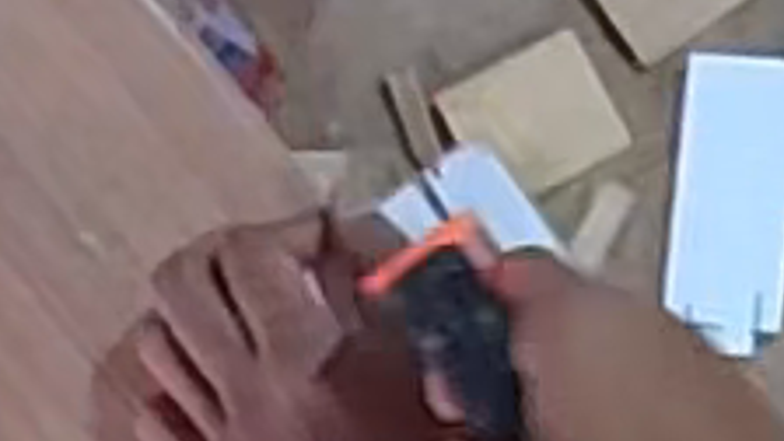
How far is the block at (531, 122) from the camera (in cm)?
135.6
